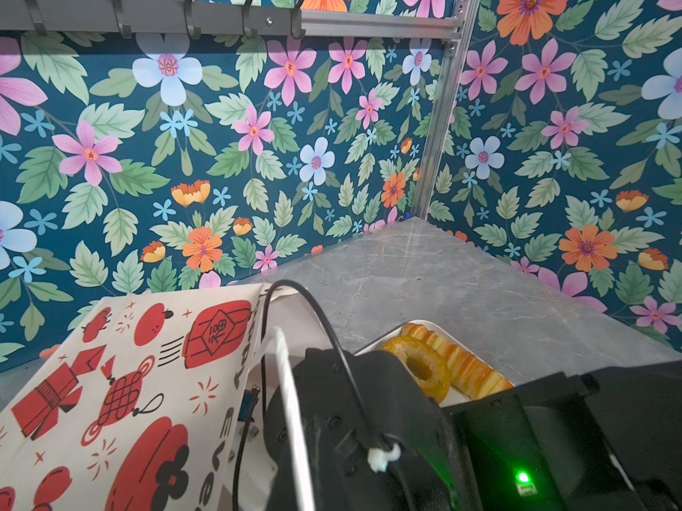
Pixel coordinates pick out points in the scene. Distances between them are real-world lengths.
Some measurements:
So how far is the spot at (608, 407) from the spot at (368, 277)? -> Around 499 mm.
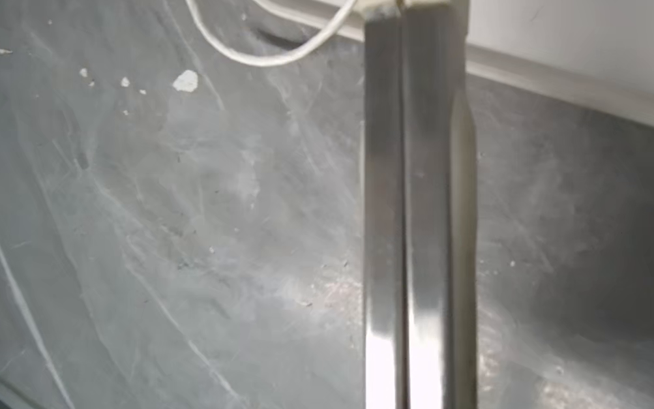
So how far is the spot at (560, 219) from the spot at (358, 235)? -> Around 73 mm.
